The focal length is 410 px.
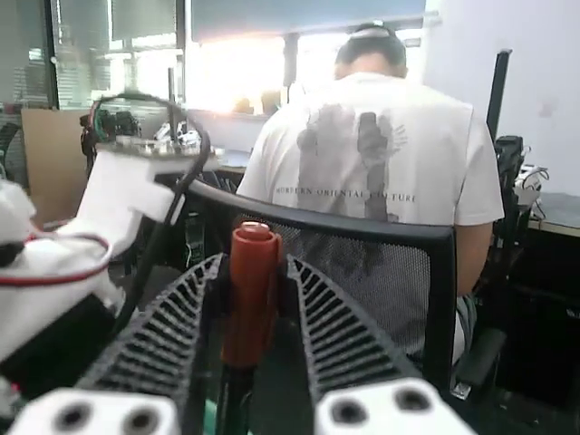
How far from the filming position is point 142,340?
0.309 ft

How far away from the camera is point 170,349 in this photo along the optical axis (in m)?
0.092

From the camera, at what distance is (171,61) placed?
2.749 m

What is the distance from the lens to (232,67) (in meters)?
2.594

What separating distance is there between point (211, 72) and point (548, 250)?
7.126ft

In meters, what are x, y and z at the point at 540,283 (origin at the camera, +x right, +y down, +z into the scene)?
(0.816, 0.228, 1.317)

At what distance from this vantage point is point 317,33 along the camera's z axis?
223.6cm

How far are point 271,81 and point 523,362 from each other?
1891 millimetres

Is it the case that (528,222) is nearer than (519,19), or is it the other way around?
(528,222)

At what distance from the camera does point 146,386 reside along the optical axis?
3.25 inches

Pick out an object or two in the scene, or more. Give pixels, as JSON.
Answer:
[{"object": "red-brown pen", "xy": [251, 299]}]

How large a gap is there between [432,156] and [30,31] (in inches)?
98.84

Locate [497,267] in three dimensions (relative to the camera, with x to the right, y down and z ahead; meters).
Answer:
(0.595, 0.157, 1.154)

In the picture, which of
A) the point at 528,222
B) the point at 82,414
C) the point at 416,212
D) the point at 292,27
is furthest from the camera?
the point at 292,27

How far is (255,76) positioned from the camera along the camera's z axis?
251.7 cm

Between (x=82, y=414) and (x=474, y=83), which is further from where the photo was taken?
(x=474, y=83)

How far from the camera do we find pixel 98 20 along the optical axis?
8.525 feet

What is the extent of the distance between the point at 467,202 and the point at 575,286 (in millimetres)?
779
